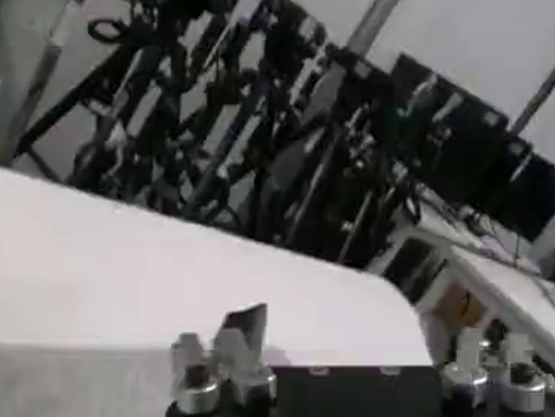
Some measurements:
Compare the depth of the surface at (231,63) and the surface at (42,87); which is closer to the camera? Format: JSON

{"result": "surface at (42,87)"}

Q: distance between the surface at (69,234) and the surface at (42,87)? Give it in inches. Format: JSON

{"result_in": 13.5}

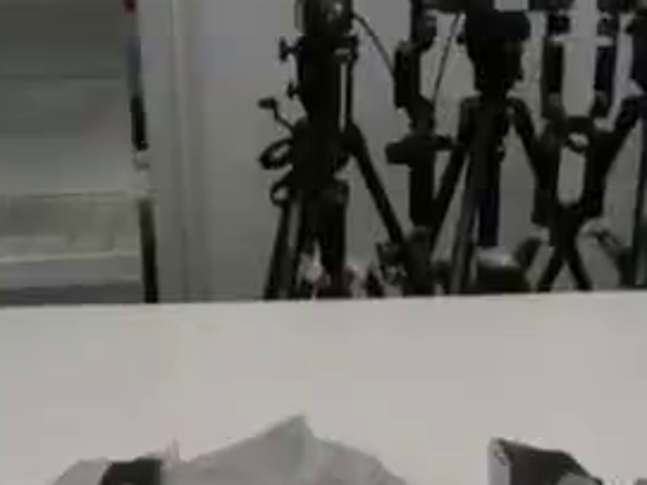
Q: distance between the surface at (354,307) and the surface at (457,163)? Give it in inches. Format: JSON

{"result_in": 23.3}

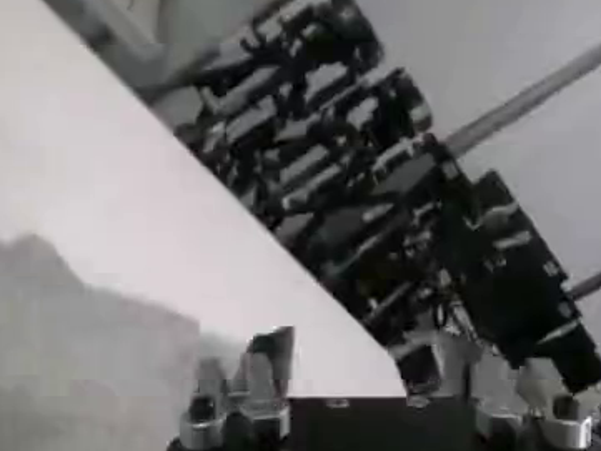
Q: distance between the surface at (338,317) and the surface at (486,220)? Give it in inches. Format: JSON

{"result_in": 51.7}

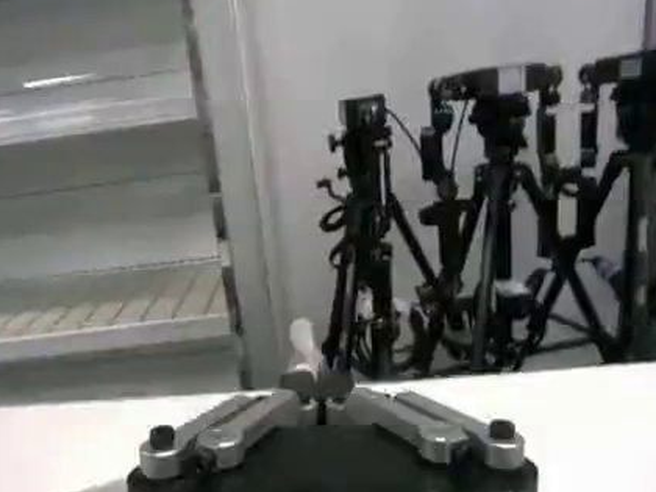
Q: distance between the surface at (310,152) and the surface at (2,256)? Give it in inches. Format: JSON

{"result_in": 31.7}

